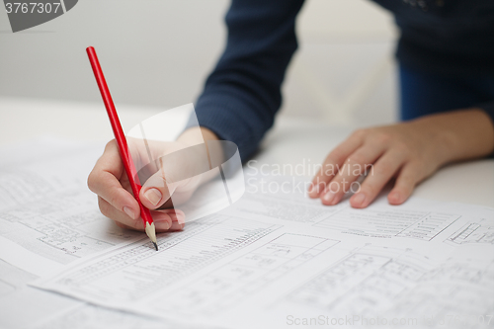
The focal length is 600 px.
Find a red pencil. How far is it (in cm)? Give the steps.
Position in the image: (122, 143)
Endpoints: (88, 46), (157, 248)
Span in the image = √((157 - 88)² + (248 - 46)²) = 213 px
Real span ≈ 16.5 cm
Depth = focal length · real span / span in the image = 600 · 16.5 / 213 = 46.5 cm
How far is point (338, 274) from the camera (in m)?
0.41
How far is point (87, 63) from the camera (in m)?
0.48
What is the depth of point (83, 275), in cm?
42.0
